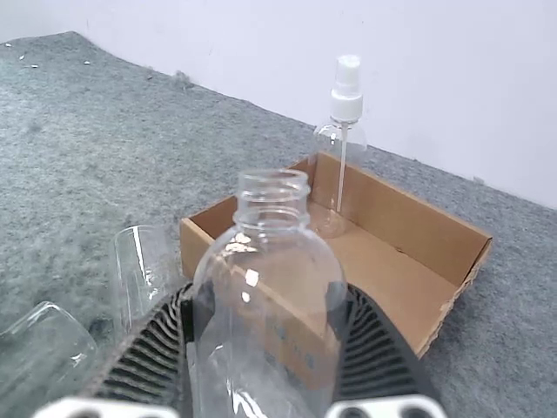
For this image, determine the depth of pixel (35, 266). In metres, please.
roughly 0.314 m
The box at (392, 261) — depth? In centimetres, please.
roughly 37.3 cm
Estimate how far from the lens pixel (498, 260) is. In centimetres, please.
roughly 38.7 cm
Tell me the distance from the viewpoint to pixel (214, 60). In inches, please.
roughly 24.5 in
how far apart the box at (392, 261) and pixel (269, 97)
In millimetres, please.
roughly 346 mm
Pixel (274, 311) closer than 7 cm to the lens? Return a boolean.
false
